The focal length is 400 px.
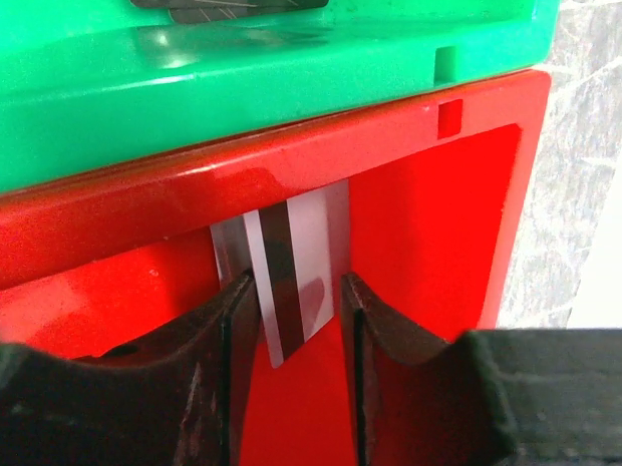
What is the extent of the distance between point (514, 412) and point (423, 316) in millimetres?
118

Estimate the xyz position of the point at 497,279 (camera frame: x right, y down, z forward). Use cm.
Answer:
(5.5, 1.4, 11.5)

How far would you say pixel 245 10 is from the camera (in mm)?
118

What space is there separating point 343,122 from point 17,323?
0.397ft

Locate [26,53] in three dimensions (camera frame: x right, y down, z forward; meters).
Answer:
(-0.064, -0.040, 0.088)

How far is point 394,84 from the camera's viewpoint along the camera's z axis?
0.219 ft

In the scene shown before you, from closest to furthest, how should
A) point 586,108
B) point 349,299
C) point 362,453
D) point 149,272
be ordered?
1. point 362,453
2. point 349,299
3. point 149,272
4. point 586,108

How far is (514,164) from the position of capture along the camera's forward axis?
94 mm

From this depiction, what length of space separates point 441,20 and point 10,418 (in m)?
0.104

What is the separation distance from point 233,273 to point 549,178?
23.8 centimetres

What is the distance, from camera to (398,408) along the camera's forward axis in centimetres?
5.5

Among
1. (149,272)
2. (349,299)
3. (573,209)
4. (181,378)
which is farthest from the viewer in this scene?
(573,209)

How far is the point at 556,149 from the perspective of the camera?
0.260 metres

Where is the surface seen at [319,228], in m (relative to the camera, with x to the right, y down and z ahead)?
(0.003, -0.002, 0.151)

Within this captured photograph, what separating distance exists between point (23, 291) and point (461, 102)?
5.14 inches

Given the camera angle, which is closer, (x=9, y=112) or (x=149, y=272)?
(x=9, y=112)

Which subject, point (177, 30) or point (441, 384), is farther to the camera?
point (177, 30)

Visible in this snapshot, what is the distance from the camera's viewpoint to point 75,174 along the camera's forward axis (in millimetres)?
48

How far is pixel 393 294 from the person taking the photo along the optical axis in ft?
0.514

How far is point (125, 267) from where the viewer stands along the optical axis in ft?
0.432

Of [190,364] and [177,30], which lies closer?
[190,364]

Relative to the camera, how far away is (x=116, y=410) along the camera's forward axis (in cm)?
5.0

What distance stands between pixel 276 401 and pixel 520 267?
23.2cm
